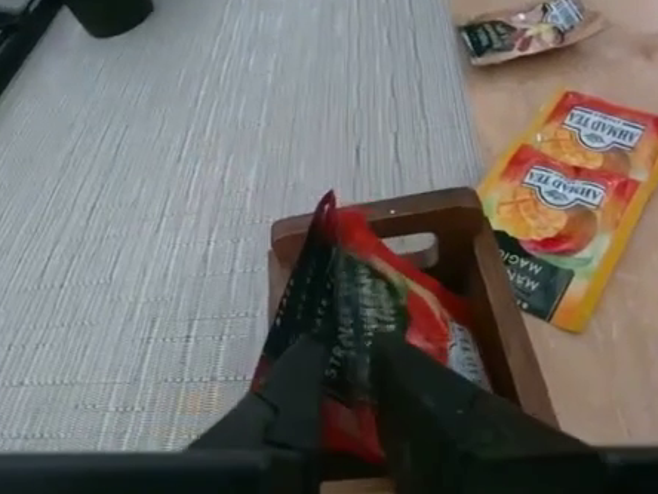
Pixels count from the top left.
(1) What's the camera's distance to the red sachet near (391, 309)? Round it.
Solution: about 14 cm
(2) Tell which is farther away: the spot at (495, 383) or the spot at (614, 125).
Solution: the spot at (614, 125)
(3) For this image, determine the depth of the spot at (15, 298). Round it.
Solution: about 25 cm
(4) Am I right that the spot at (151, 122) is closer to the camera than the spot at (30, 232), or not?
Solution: no
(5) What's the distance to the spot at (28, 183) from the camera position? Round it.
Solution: about 31 cm
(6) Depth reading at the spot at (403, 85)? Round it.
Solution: about 30 cm
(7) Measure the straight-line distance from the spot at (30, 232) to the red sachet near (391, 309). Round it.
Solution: about 25 cm
